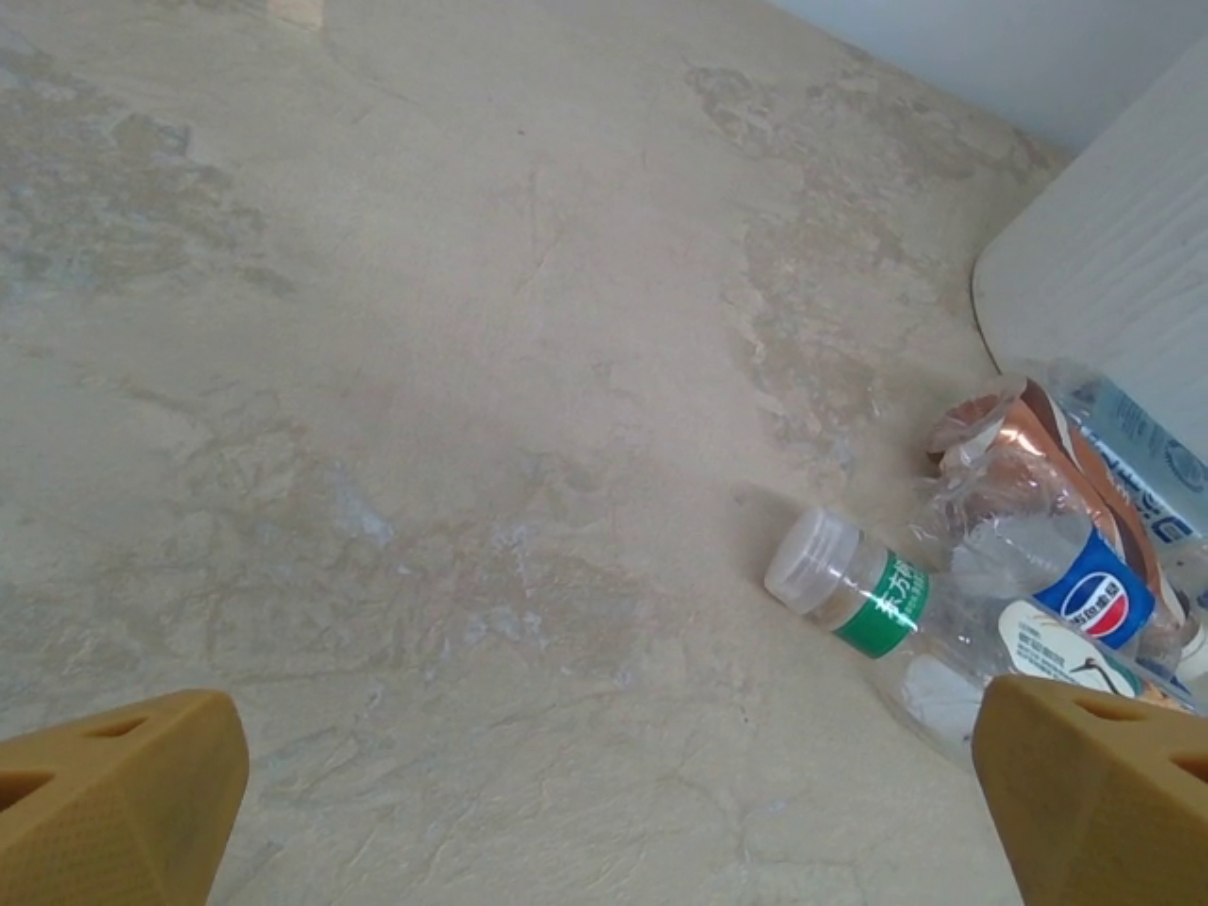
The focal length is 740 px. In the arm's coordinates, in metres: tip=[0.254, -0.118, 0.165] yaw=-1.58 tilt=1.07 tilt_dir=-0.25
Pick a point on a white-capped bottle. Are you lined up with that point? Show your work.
White-capped bottle: at (859, 589)
Going straight down, the gripper lands at: (390, 821)
Offset right in the image: about 0.151 m
Offset up in the image: about 0.080 m
Image right, in the arm's axes = (cos(yaw), sin(yaw)) = (cos(-1.58), sin(-1.58)) = (-0.009, -1.000)
Image up, in the arm's axes = (-sin(yaw), cos(yaw)) = (1.000, -0.009)
Move = offset right * image right + offset up * image up = 0.151 * (-0.009, -1.000) + 0.080 * (1.000, -0.009) = (0.079, -0.152) m
Target = tip + move = (0.254, -0.118) + (0.079, -0.152) = (0.333, -0.270) m
Length of the move = sqrt(0.079^2 + (-0.152)^2) = 0.171 m
Lined up (within 0.02 m)? 0.171 >= 0.02, so no
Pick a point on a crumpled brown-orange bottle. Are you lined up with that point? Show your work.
Crumpled brown-orange bottle: at (1010, 425)
Going straight down, the gripper lands at: (390, 821)
Offset right in the image: about 0.231 m
Offset up in the image: about 0.158 m
Image right, in the arm's axes = (cos(yaw), sin(yaw)) = (cos(-1.58), sin(-1.58)) = (-0.009, -1.000)
Image up, in the arm's axes = (-sin(yaw), cos(yaw)) = (1.000, -0.009)
Move = offset right * image right + offset up * image up = 0.231 * (-0.009, -1.000) + 0.158 * (1.000, -0.009) = (0.156, -0.232) m
Target = tip + move = (0.254, -0.118) + (0.156, -0.232) = (0.410, -0.350) m
Length of the move = sqrt(0.156^2 + (-0.232)^2) = 0.280 m
Lined up (within 0.02 m)? 0.280 >= 0.02, so no
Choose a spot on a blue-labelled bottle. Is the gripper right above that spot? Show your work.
Blue-labelled bottle: at (1095, 604)
Going straight down, the gripper lands at: (390, 821)
Offset right in the image: about 0.248 m
Offset up in the image: about 0.080 m
Image right, in the arm's axes = (cos(yaw), sin(yaw)) = (cos(-1.58), sin(-1.58)) = (-0.009, -1.000)
Image up, in the arm's axes = (-sin(yaw), cos(yaw)) = (1.000, -0.009)
Move = offset right * image right + offset up * image up = 0.248 * (-0.009, -1.000) + 0.080 * (1.000, -0.009) = (0.078, -0.249) m
Target = tip + move = (0.254, -0.118) + (0.078, -0.249) = (0.332, -0.367) m
Length of the move = sqrt(0.078^2 + (-0.249)^2) = 0.261 m
Lined up (within 0.02 m)? 0.261 >= 0.02, so no
